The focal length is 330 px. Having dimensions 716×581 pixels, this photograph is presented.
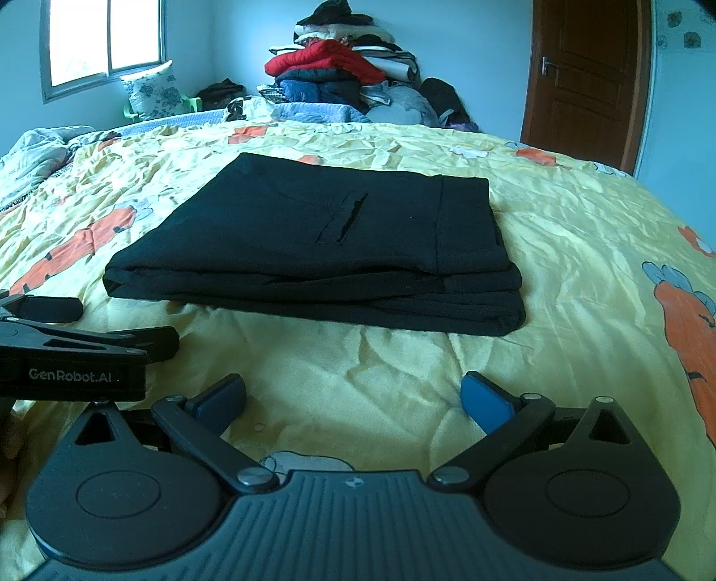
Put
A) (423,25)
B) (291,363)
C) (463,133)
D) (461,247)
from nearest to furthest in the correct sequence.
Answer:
(291,363) → (461,247) → (463,133) → (423,25)

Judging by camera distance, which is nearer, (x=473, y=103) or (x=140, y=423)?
(x=140, y=423)

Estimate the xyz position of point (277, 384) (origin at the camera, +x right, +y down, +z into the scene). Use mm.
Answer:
(-36, 38, 148)

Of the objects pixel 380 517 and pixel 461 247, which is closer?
pixel 380 517

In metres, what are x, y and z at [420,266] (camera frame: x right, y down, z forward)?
(0.035, -0.019, 0.177)

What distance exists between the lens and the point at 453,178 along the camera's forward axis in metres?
0.26

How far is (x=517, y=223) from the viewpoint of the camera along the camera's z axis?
274 millimetres

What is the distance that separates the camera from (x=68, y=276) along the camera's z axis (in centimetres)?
22.3

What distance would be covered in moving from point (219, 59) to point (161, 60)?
1.938ft

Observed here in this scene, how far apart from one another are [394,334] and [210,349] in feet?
0.32

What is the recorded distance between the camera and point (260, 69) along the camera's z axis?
218.7cm

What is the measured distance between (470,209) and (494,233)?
3.0cm

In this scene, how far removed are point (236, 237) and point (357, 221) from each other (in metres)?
0.08

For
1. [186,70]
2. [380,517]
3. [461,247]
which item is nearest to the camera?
[380,517]

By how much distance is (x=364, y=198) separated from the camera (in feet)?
0.82

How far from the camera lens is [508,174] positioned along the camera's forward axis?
0.39 metres

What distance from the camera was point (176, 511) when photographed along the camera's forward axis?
42mm

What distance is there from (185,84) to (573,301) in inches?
118.20

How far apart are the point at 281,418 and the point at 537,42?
8.316ft

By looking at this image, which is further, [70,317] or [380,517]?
[70,317]

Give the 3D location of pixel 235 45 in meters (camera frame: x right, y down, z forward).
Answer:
(-1.018, -2.178, 2.080)

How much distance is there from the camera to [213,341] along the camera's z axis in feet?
0.56

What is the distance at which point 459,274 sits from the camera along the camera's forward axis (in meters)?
0.18
